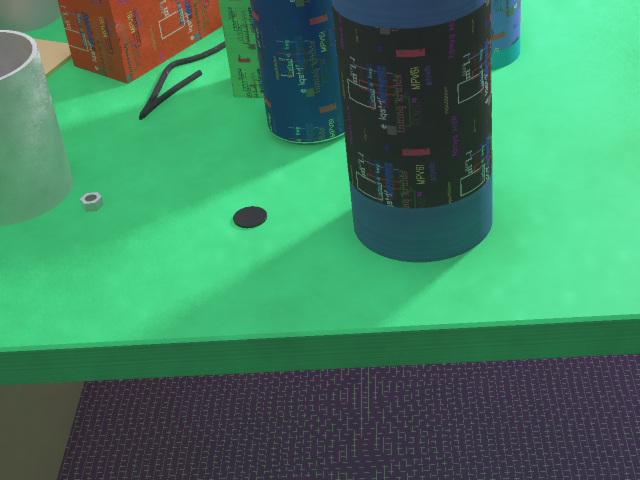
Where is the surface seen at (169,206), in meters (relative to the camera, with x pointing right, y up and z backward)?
(-0.101, 0.022, -0.763)

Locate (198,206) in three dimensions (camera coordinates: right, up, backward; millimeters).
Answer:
(-81, 22, -759)

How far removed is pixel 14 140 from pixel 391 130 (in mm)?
255

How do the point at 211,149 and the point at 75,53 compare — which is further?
the point at 75,53

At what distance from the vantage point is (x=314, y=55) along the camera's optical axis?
763 millimetres

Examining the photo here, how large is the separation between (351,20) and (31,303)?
26.1 cm

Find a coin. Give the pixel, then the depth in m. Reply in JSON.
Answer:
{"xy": [250, 217], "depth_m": 0.739}

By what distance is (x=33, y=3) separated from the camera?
996 millimetres

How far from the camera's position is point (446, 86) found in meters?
0.62

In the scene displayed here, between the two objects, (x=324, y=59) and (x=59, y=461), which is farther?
(x=59, y=461)

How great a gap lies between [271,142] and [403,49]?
229mm

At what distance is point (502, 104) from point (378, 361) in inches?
10.21

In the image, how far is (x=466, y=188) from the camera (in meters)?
0.66

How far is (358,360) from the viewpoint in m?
0.66

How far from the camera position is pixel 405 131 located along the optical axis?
63.3cm

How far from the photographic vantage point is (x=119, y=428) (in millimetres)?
1556

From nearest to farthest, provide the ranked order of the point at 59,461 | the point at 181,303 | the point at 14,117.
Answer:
the point at 181,303, the point at 14,117, the point at 59,461

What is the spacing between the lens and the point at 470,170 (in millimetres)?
659
